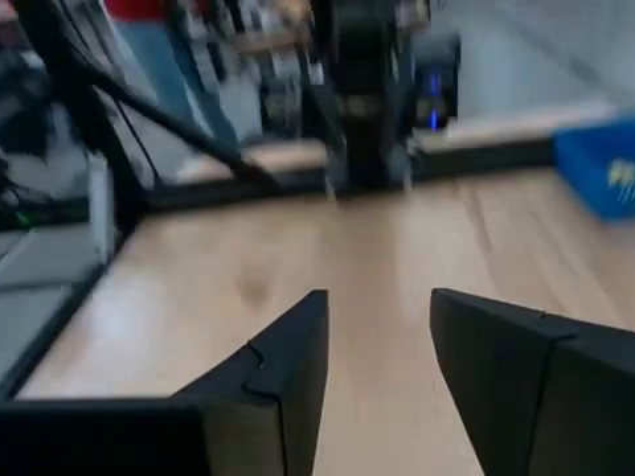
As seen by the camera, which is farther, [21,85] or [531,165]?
[21,85]

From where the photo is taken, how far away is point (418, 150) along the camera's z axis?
2.078 ft

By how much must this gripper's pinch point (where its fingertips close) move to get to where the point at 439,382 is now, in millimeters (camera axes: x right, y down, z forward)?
(82, 100, 235)

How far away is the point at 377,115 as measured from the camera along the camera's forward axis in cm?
39.7

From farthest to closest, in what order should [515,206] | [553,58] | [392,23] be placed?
[553,58] > [515,206] > [392,23]

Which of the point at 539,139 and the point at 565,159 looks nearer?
the point at 565,159

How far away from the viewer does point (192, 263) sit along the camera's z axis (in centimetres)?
55.0

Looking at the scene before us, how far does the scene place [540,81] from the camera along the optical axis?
3038 mm

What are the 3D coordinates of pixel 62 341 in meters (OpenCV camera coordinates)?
(-0.274, 0.112, 0.481)

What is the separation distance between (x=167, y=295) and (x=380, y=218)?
272 mm

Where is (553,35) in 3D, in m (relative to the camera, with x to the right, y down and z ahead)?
(2.210, -1.900, 3.841)

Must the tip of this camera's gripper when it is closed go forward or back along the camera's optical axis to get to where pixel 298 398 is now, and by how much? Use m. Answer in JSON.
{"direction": "back", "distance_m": 0.038}

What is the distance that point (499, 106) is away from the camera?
279.6 cm

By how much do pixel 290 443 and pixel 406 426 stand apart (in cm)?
28.7

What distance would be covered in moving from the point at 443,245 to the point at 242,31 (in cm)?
167.3

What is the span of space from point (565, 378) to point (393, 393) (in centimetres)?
30.9

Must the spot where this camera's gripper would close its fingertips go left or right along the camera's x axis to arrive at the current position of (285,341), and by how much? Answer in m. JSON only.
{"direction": "left", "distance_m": 0.024}

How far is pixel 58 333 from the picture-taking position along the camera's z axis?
49.3 cm

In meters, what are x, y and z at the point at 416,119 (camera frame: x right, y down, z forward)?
(0.093, -0.111, 0.399)

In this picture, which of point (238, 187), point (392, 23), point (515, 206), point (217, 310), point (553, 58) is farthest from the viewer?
point (553, 58)

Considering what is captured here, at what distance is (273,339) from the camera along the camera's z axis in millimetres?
77

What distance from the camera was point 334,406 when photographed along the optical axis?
0.347 m

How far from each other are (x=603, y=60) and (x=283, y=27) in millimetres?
2836

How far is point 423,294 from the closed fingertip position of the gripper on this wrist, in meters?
0.332

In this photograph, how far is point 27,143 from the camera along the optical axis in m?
2.276

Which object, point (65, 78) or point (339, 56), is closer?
point (339, 56)

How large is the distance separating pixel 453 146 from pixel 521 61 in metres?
3.463
